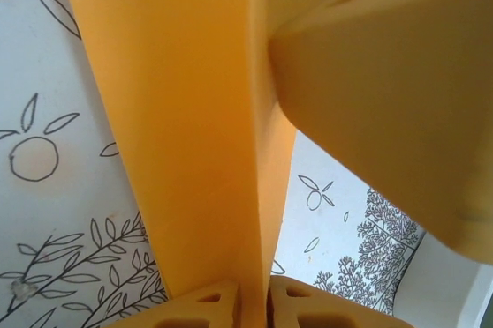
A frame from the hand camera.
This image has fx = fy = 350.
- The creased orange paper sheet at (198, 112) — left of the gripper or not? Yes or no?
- yes
